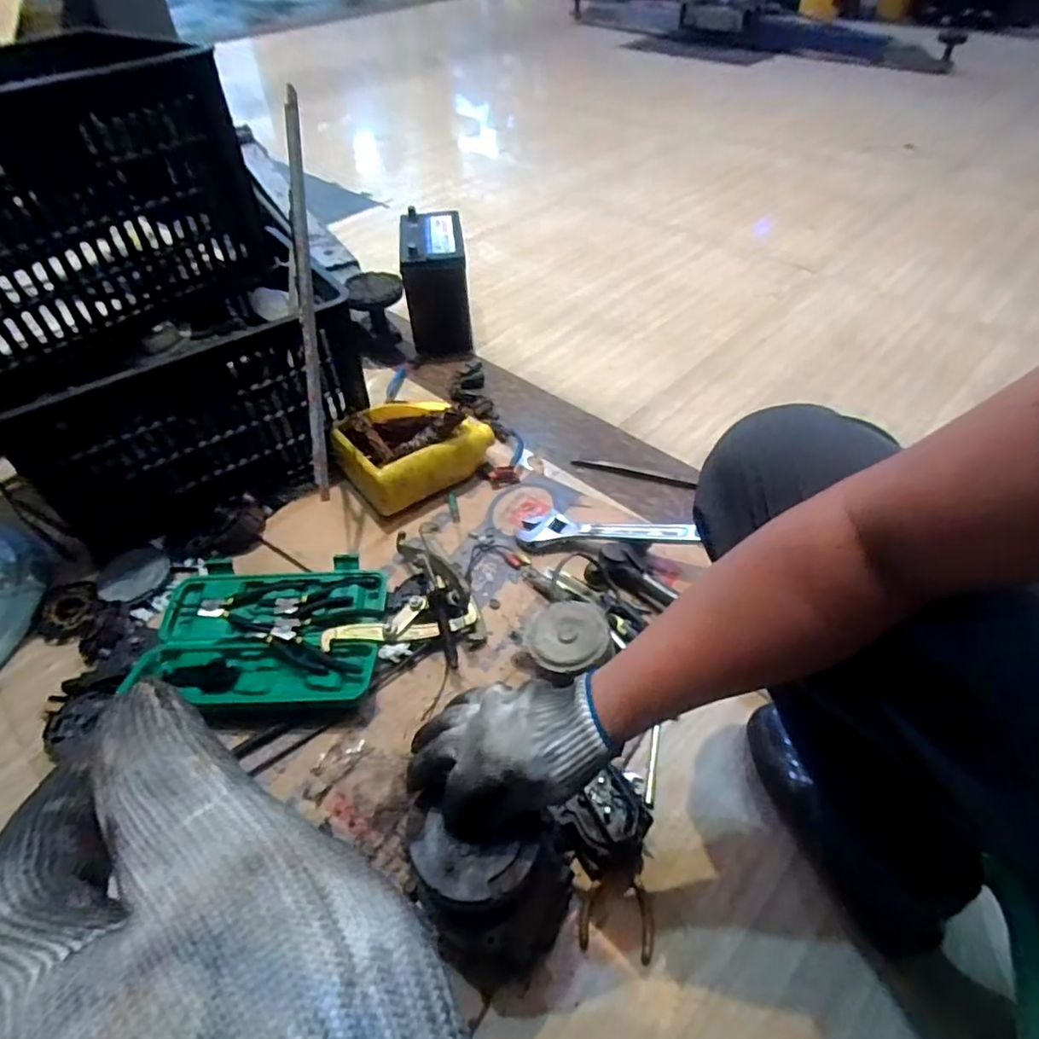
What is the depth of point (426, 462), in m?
0.906
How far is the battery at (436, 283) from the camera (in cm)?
128.2
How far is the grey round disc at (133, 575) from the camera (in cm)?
86.1
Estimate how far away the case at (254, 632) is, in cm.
77.6
